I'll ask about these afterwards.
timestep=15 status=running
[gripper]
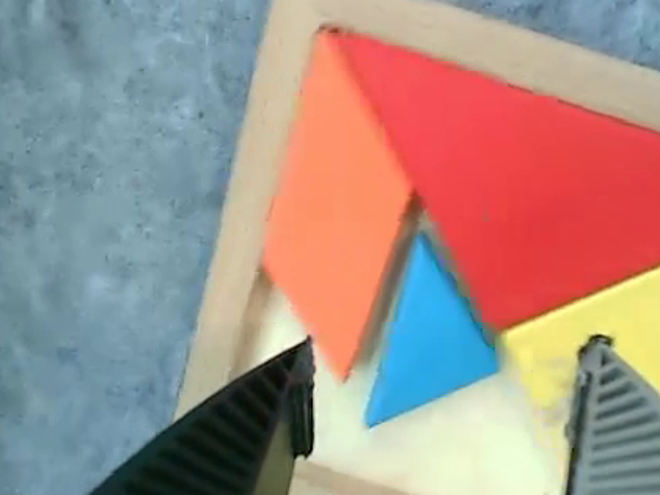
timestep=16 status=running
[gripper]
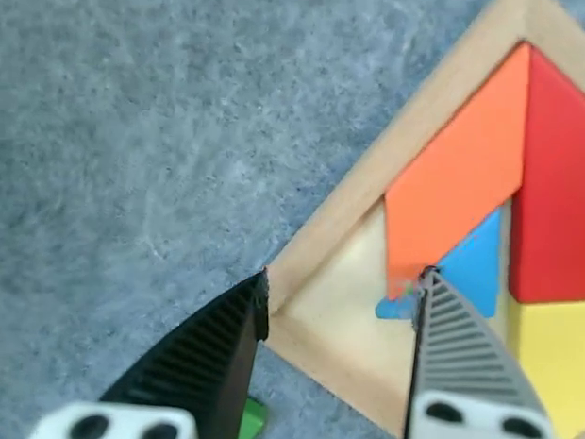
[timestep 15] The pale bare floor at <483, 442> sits 16.5 cm from the camera.
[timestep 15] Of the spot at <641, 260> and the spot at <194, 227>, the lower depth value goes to the spot at <641, 260>.
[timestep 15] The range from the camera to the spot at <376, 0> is 12.6 cm.
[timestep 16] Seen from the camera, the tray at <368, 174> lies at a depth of 11.3 cm.
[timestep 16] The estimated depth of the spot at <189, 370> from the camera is 8.9 cm.
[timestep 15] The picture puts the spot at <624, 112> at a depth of 12.6 cm.
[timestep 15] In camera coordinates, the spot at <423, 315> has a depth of 14.6 cm.
